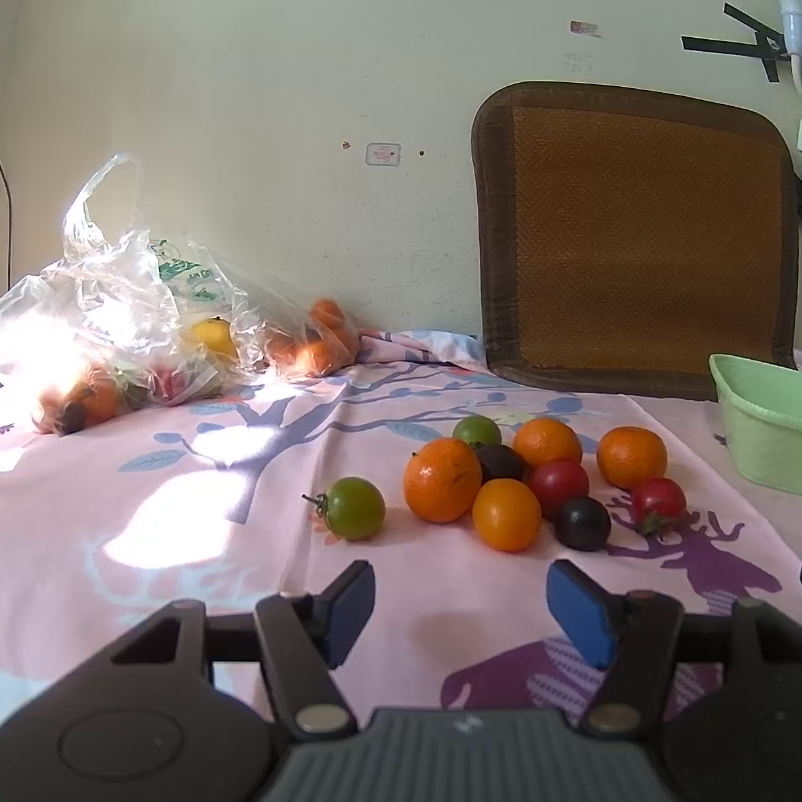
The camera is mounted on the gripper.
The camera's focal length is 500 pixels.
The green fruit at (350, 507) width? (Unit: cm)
2.7
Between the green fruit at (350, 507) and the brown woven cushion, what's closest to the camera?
green fruit
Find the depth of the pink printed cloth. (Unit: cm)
18.1
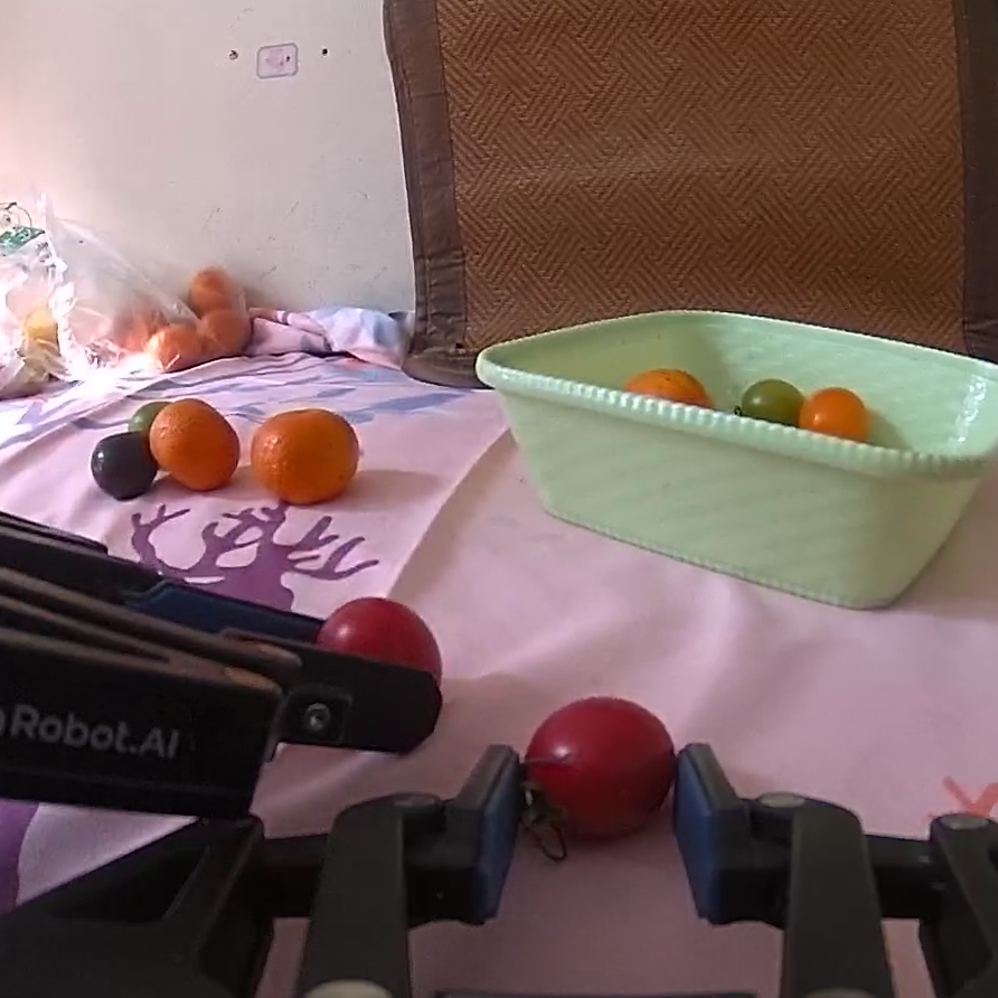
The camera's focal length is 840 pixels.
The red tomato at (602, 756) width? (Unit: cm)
2.3
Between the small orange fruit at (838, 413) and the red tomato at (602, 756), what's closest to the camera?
red tomato
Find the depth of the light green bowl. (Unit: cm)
21.6
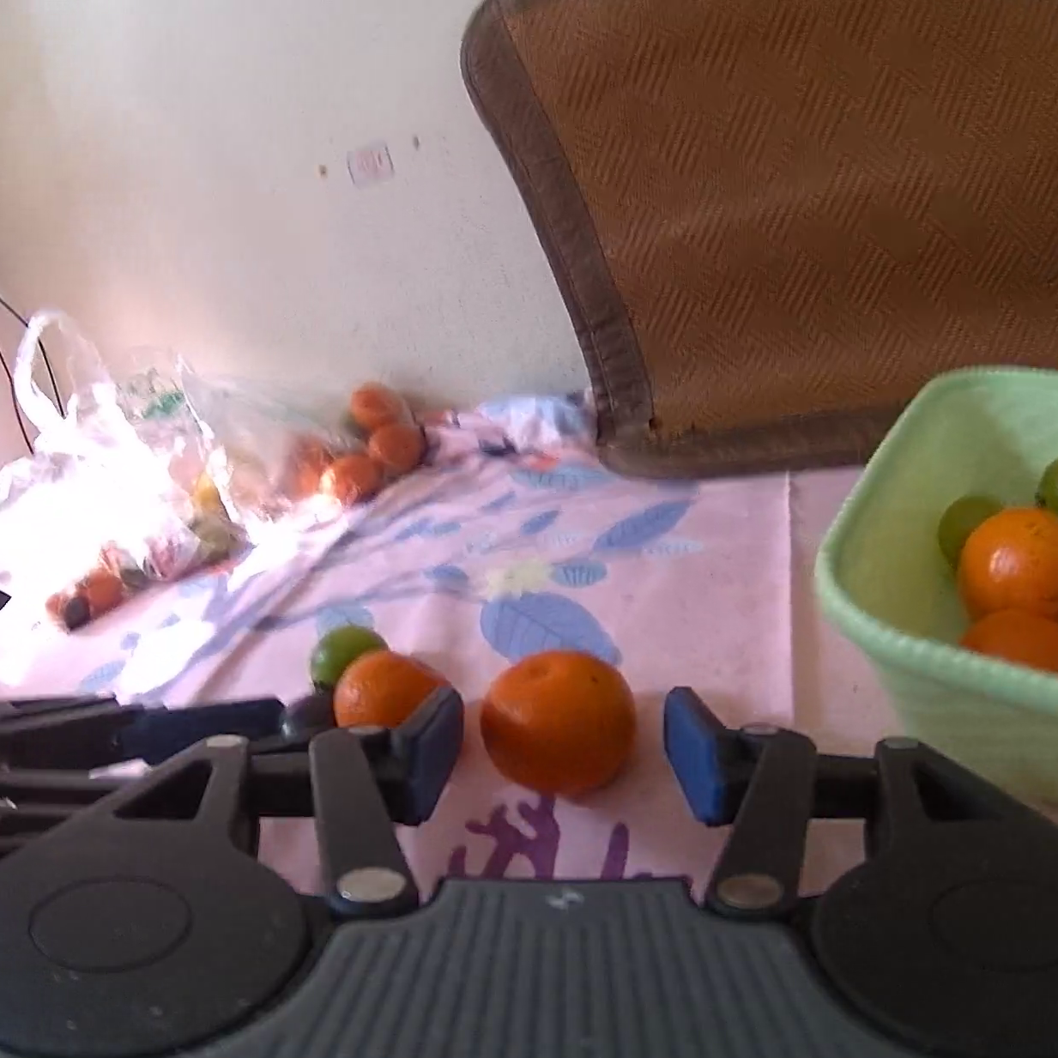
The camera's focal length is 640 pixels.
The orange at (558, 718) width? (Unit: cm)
3.9
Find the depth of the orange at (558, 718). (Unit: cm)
15.0
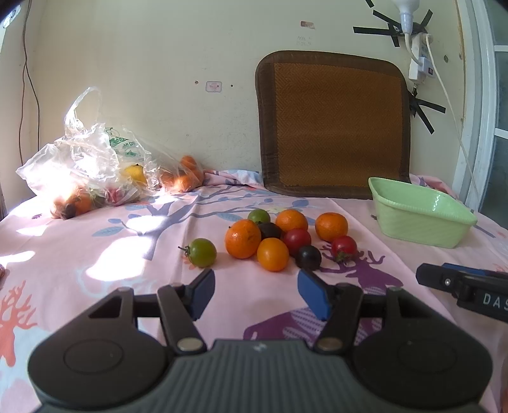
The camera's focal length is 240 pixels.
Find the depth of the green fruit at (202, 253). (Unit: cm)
21.0
